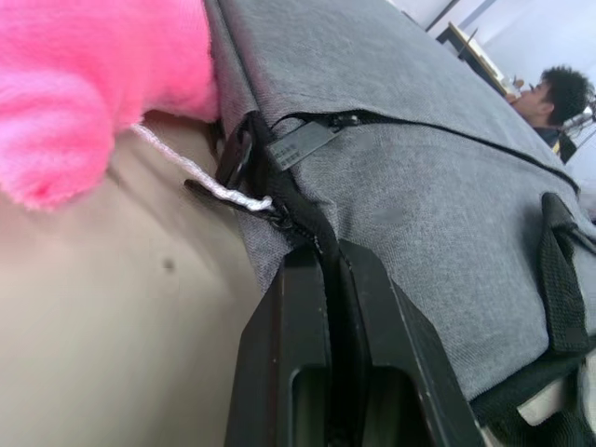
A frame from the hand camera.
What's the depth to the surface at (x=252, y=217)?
The surface at (x=252, y=217) sits 4.0 inches from the camera.
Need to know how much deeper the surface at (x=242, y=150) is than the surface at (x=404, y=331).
The depth of the surface at (x=242, y=150) exceeds that of the surface at (x=404, y=331) by 1.4 inches.
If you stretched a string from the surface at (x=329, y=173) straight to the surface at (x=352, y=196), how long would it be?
Taking depth into account, the surface at (x=329, y=173) and the surface at (x=352, y=196) are 0.4 inches apart.
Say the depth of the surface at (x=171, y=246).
The surface at (x=171, y=246) appears at a camera distance of 4.1 inches.
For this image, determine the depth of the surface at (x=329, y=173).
Seen from the camera, the surface at (x=329, y=173) lies at a depth of 4.1 inches.
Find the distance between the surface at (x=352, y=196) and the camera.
The distance between the lens and the surface at (x=352, y=196) is 4.1 inches.
